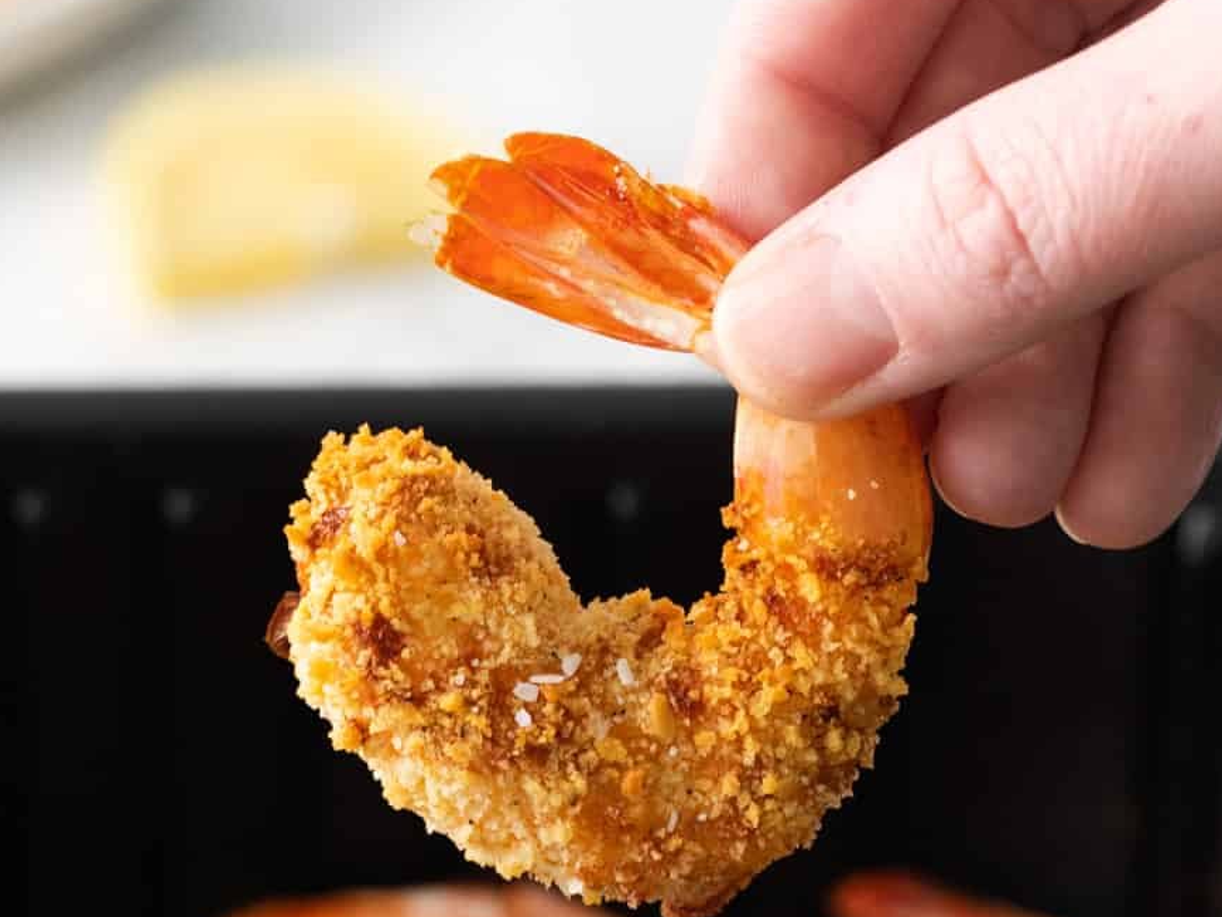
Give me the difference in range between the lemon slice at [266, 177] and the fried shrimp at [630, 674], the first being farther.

My estimate is 21.7 cm.

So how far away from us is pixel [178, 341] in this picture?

I'd say 63.4 cm.

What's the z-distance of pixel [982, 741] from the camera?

Its depth is about 54.0 cm.

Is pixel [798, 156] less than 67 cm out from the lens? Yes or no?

Yes

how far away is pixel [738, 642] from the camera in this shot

Maybe 42.1 cm.

